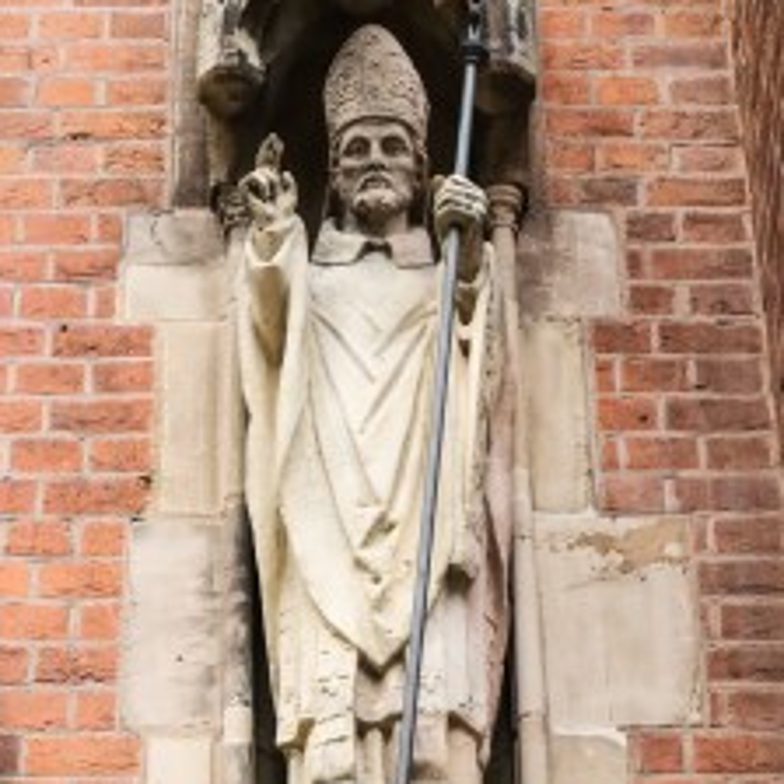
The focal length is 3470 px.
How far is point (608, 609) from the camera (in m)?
5.590
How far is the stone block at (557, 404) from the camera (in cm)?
586.3
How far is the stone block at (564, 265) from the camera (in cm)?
605.9
